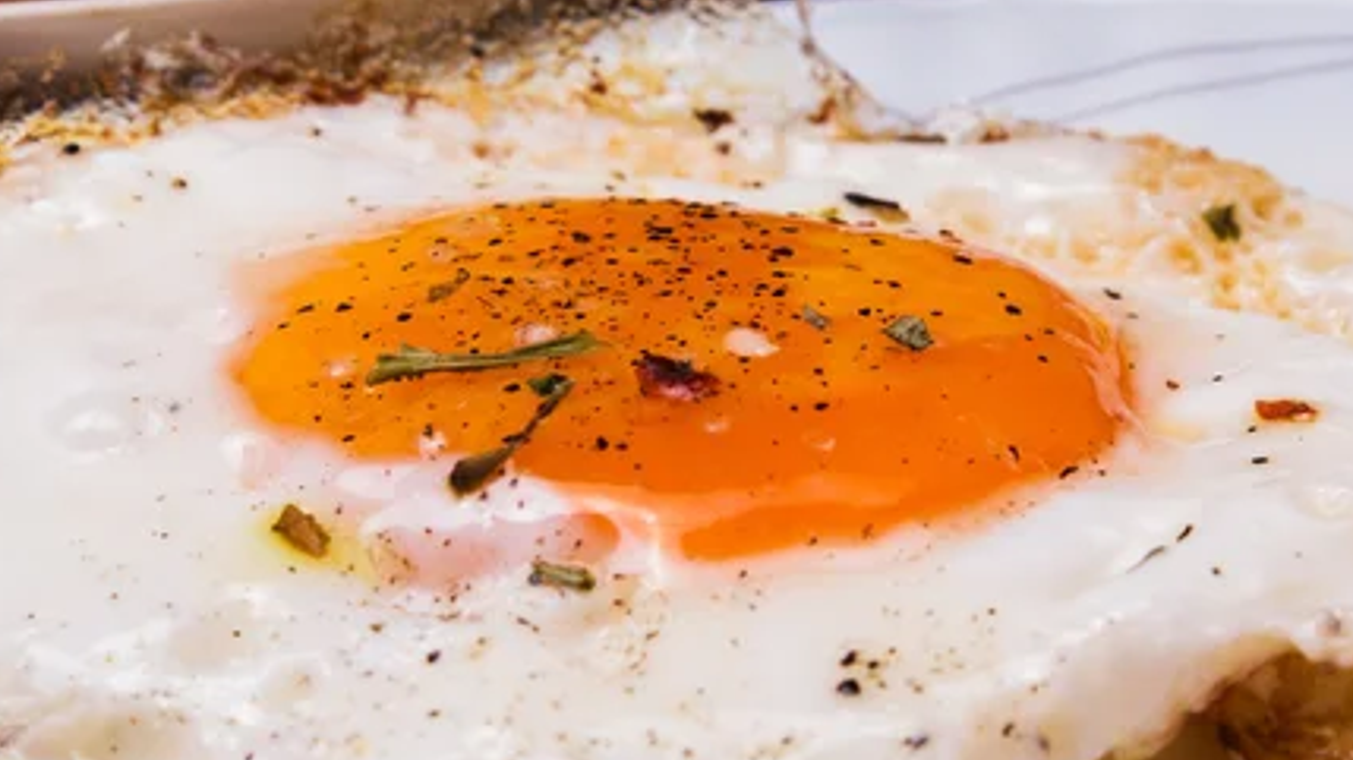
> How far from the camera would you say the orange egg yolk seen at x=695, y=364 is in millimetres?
About 139 millimeters
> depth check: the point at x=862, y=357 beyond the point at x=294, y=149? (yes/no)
No
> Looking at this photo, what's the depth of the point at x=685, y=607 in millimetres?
About 131 millimeters
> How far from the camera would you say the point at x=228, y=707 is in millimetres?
About 129 millimeters
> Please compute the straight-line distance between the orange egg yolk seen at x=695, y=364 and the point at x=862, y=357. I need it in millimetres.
About 8 millimeters
